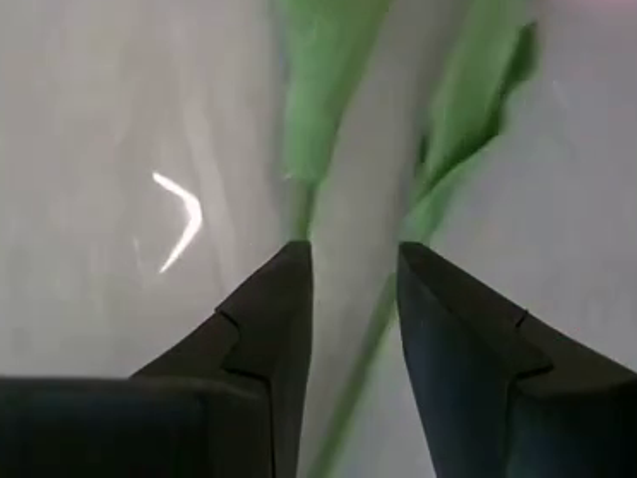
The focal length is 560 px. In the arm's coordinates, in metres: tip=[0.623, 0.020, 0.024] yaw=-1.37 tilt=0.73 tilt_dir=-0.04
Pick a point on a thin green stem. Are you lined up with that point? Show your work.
Thin green stem: at (350, 393)
Spot straight below the gripper: (328, 293)
Offset right in the picture ~ 0.005 m
Offset up in the picture ~ -0.024 m
Picture right, in the arm's axes = (cos(yaw), sin(yaw)) = (cos(-1.37), sin(-1.37)) = (0.199, -0.980)
Picture up, in the arm's axes = (-sin(yaw), cos(yaw)) = (0.980, 0.199)
Move = offset right * picture right + offset up * picture up = 0.005 * (0.199, -0.980) + (-0.024) * (0.980, 0.199) = (-0.023, -0.010) m
Target = tip + move = (0.623, 0.020) + (-0.023, -0.010) = (0.600, 0.010) m
Length of the move = sqrt((-0.023)**2 + (-0.010)**2) = 0.025 m
Lined up (within 0.02 m)? 0.025 >= 0.02, so no
